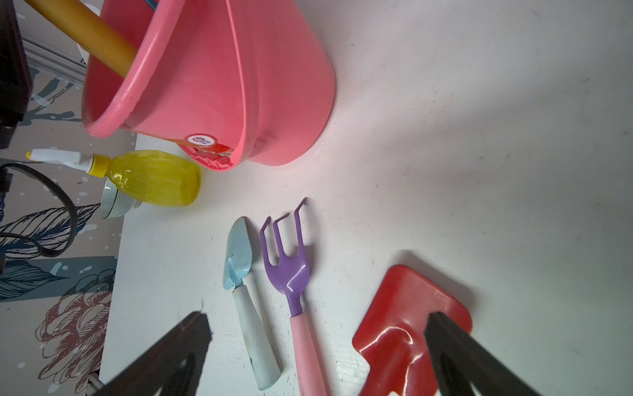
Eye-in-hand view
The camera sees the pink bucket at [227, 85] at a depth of 0.16 metres.
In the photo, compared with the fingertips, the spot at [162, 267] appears higher.
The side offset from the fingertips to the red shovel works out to 0.06 metres right.
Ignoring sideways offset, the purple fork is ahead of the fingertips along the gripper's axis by 0.11 metres.
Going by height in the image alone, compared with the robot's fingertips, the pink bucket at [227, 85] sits higher.
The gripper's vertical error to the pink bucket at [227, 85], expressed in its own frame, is 0.08 metres up.
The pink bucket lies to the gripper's left.
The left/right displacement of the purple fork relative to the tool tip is 0.03 metres left.
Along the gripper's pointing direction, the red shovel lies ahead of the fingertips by 0.06 metres.
